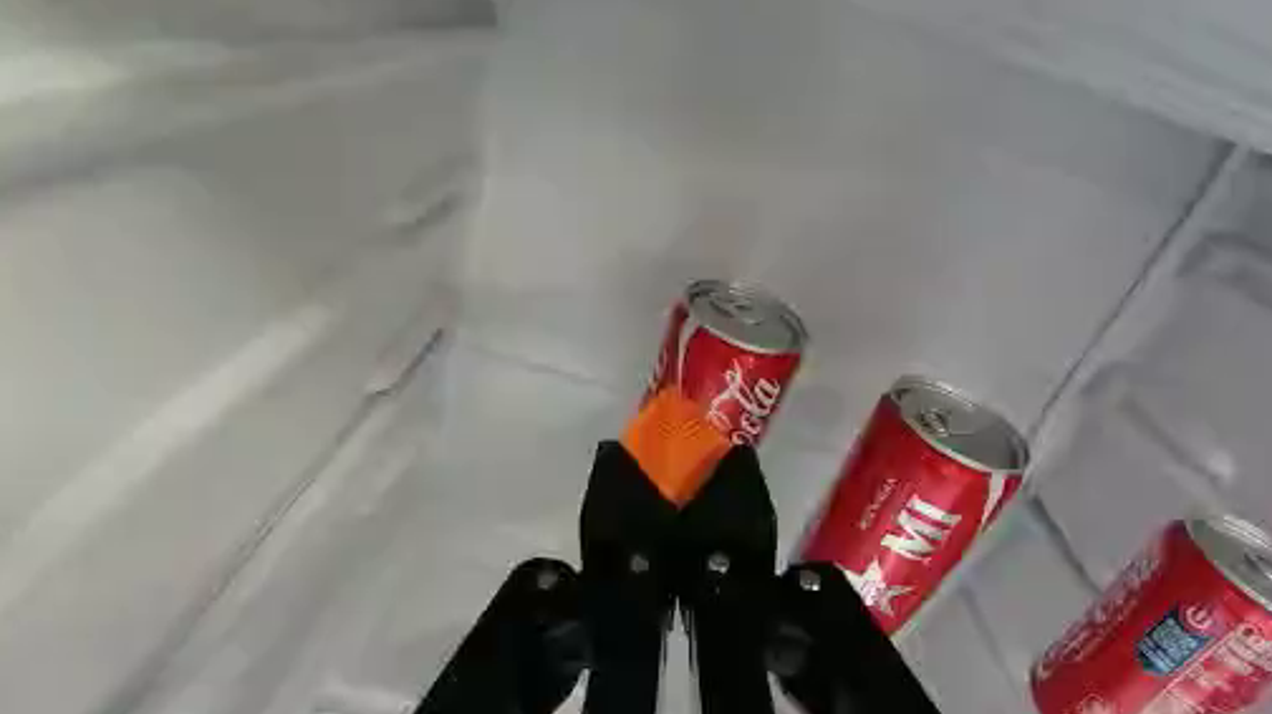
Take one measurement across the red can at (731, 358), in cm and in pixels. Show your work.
True span ~ 5.2 cm
Endpoints: (670, 326), (786, 387)
Span in the image = sqrt((786 - 670)**2 + (387 - 326)**2) = 131 px
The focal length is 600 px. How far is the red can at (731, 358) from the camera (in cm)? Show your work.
Depth = focal length * true span / span in the image = 600 * 5.2 / 131 = 23.8 cm
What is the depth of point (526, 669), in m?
0.11
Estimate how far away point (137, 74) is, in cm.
10.9
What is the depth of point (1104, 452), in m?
0.34
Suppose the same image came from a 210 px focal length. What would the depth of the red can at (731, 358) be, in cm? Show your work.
Depth = focal length * true span / span in the image = 210 * 5.2 / 131 = 8.3 cm
